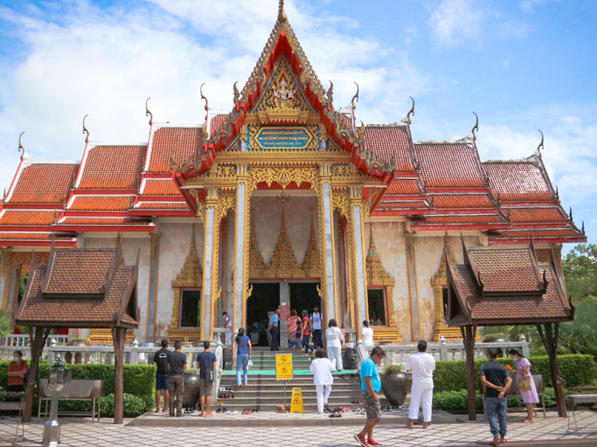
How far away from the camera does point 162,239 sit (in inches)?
614

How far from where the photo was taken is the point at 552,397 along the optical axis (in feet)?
30.3

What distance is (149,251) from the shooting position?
15.6 metres

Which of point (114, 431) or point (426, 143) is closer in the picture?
point (114, 431)

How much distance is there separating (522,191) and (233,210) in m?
10.7

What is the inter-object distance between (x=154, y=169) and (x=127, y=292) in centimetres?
938

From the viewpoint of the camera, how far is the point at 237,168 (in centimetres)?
1271

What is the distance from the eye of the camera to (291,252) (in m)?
15.1

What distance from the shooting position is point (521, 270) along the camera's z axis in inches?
338

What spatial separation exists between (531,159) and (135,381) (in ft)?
53.9

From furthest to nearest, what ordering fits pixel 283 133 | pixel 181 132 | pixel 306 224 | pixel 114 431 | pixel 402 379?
pixel 181 132 > pixel 306 224 > pixel 283 133 > pixel 402 379 > pixel 114 431

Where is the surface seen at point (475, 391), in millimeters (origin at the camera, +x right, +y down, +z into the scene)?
(2740, 2613, 8269)

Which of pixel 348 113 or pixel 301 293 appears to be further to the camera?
pixel 348 113

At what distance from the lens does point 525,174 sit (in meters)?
19.2

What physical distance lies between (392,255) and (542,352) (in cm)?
518

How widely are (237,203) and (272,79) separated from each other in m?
3.30

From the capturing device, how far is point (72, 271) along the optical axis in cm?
833

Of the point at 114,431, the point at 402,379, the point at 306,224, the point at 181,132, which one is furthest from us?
the point at 181,132

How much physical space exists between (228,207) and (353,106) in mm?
7896

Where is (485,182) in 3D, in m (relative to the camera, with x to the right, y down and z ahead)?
(6.29, -1.40, 17.93)

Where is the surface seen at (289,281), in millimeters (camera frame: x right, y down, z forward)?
(-253, 1657, 15045)

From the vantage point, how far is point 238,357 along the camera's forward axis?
9615mm

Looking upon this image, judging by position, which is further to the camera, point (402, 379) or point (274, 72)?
point (274, 72)
